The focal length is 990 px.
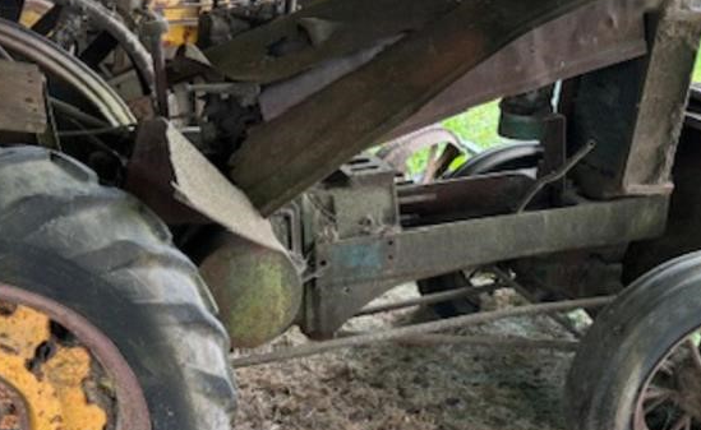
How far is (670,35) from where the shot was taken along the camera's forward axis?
296 centimetres

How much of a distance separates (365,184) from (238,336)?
2.04ft

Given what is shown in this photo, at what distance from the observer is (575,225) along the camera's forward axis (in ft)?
10.5

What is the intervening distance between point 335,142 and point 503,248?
81 cm

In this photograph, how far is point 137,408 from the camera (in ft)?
6.99

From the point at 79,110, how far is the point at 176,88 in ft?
1.14

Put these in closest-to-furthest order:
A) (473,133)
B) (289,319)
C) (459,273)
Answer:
1. (289,319)
2. (459,273)
3. (473,133)

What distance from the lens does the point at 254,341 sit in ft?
8.80

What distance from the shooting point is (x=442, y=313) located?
4.24 m

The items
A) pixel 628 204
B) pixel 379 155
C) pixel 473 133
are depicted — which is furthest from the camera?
pixel 473 133

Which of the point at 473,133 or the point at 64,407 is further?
the point at 473,133

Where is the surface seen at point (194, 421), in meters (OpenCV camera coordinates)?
(-0.34, 0.46, 2.14)

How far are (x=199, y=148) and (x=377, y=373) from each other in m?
1.25

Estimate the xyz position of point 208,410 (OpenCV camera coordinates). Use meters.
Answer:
(-0.31, 0.43, 2.15)

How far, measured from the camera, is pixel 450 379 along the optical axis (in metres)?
3.70

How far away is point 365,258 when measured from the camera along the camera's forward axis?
2955 millimetres

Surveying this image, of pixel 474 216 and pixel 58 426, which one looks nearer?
pixel 58 426

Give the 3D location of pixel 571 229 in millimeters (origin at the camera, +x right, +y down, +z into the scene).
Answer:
(681, 47, 3197)

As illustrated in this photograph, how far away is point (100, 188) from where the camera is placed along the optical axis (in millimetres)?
2061

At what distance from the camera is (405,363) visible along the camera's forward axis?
381 centimetres

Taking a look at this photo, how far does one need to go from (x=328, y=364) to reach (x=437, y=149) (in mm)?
2122

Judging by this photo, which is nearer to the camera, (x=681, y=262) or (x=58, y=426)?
(x=58, y=426)

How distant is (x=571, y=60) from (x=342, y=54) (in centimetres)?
62
